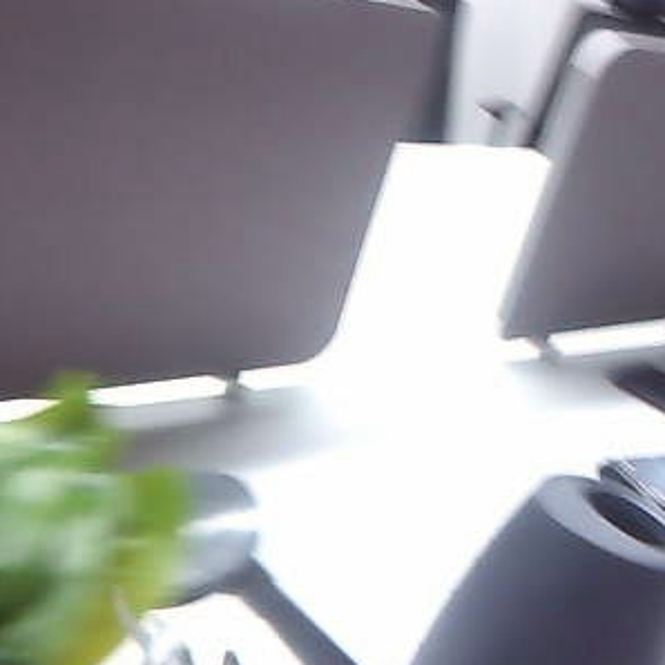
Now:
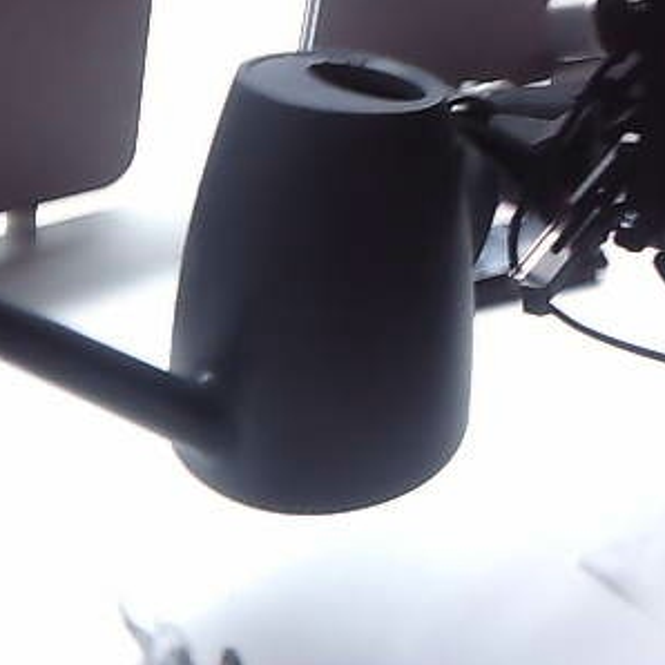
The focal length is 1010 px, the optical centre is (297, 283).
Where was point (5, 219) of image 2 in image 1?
[211, 380]
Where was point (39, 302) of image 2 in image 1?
[233, 463]
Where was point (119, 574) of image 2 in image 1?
out of view
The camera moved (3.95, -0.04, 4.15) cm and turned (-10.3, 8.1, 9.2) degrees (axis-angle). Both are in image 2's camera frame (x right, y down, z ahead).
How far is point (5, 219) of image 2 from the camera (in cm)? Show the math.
Same point in image 1: (211, 380)
Lens distortion: small
With the camera's turn undone = (211, 380) rotated by (10.3, -8.1, -9.2) degrees = (67, 223)
Parallax in x = 67 - 5 = 62 px
Pixels from centre = 67 - 297 = -230 px
Depth = (focal length * move right - pixels from centre * move ahead) / parallax = (1010 * 3.95 - (-230) * 4.15) / 62 = (3989.5 - (-954.5)) / 62 = 4944 / 62 = 79.7 cm
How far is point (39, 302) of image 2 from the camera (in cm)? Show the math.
Same point in image 1: (233, 463)
Lens distortion: small
With the camera's turn undone = (233, 463) rotated by (10.3, -8.1, -9.2) degrees = (105, 301)
Parallax in x = 105 - 39 = 66 px
Pixels from centre = 105 - 297 = -192 px
Depth = (focal length * move right - pixels from centre * move ahead) / parallax = (1010 * 3.95 - (-192) * 4.15) / 66 = (3989.5 - (-796.8)) / 66 = 4786.3 / 66 = 72.5 cm
